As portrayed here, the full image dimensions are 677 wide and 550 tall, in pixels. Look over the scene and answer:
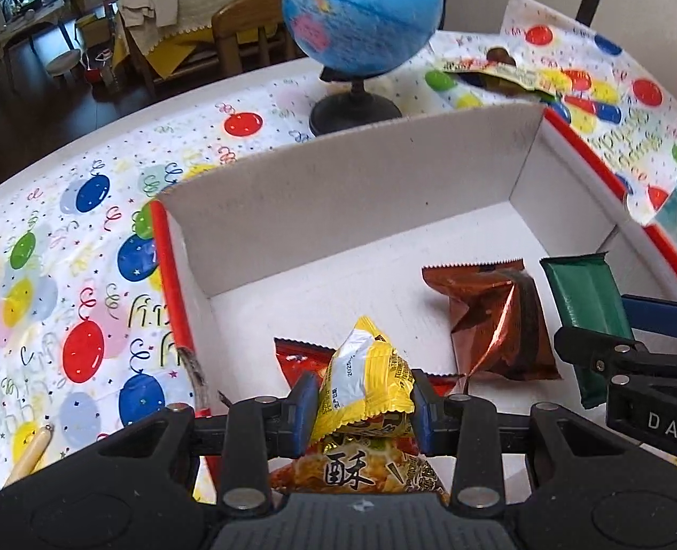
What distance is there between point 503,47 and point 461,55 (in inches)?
2.63

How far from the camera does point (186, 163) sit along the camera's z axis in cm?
36.6

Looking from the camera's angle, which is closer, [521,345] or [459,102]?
[521,345]

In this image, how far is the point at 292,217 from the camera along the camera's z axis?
0.835 ft

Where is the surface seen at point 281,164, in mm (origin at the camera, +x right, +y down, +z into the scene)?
(-32, -62, 219)

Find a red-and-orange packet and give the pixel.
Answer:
(356, 474)

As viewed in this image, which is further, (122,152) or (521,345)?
(122,152)

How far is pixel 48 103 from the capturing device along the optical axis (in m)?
1.863

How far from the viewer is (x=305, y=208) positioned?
0.832ft

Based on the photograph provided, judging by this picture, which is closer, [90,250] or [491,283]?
[491,283]

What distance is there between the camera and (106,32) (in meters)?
1.987

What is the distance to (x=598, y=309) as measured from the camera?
174 millimetres

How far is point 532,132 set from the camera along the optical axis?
27.0cm

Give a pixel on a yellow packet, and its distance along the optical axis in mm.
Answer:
(364, 382), 128 mm

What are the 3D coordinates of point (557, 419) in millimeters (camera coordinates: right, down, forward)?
(53, 35, 83)

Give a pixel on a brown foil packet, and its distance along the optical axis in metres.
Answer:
(495, 318), 0.220 metres

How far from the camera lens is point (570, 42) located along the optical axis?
16.81 inches

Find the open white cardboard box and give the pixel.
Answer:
(345, 195)

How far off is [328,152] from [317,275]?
99 mm

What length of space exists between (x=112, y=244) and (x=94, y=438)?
168mm

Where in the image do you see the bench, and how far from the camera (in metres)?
(46, 270), 0.300 metres

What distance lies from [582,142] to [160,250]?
0.889ft
